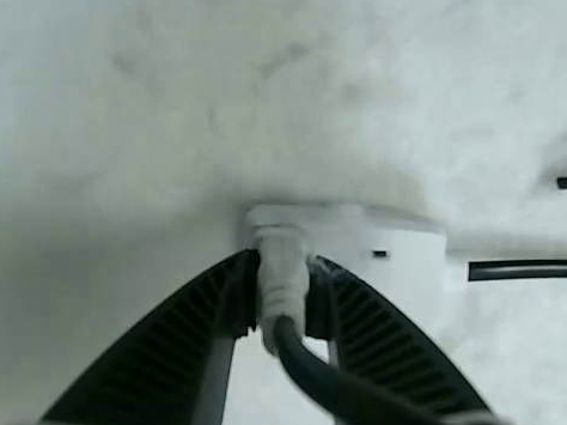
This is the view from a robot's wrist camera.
viewer distance to the white outlet socket @ 376,246:
13.6 cm
distance from camera to the white two-prong plug @ 279,285:
12.0 cm
d(the surface at 536,413, the surface at 177,20):
13.9 cm
distance from camera to the surface at 242,103:
13.4 cm
the surface at 522,275 z distance from camera:
14.0 cm
estimated depth of the surface at 235,59:
13.3 cm
real distance the white two-prong plug @ 279,285 to the white outlet socket @ 376,246:
3.0 cm
